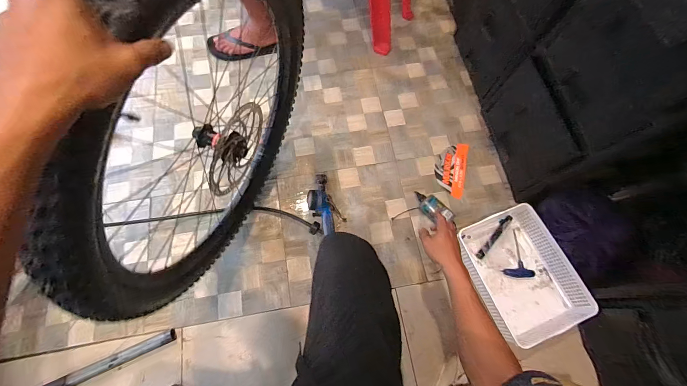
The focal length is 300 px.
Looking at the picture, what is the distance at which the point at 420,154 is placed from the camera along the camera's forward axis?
40.67 inches

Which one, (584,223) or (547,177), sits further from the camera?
(547,177)

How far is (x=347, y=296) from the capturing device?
592 mm

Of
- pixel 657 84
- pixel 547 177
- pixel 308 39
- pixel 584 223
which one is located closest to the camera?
pixel 657 84

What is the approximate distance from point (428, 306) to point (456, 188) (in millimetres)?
383

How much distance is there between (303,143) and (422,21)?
2.419ft

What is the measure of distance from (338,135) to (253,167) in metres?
0.320

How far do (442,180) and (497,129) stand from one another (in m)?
0.262

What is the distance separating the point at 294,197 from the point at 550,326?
81.8 centimetres

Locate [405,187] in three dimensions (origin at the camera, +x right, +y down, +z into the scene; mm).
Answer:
(202, -18, 984)

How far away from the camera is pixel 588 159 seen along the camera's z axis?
2.447 feet

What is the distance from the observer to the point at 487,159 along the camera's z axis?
104.3 centimetres

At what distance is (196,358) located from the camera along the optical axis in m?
0.804

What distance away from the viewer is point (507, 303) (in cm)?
85.5

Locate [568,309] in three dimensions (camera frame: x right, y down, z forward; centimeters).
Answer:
(63.0, 32.7, 84.7)

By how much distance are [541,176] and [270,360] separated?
0.944 m

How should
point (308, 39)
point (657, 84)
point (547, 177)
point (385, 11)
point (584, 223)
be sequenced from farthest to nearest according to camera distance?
1. point (308, 39)
2. point (385, 11)
3. point (547, 177)
4. point (584, 223)
5. point (657, 84)

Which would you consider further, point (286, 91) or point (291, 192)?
point (291, 192)

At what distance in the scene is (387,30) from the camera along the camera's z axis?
1123 millimetres

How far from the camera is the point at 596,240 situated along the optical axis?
2.536 feet

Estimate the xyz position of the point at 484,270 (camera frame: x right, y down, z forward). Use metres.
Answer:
(0.414, 0.227, 0.890)

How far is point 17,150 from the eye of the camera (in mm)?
206

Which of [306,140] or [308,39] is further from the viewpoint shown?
[308,39]
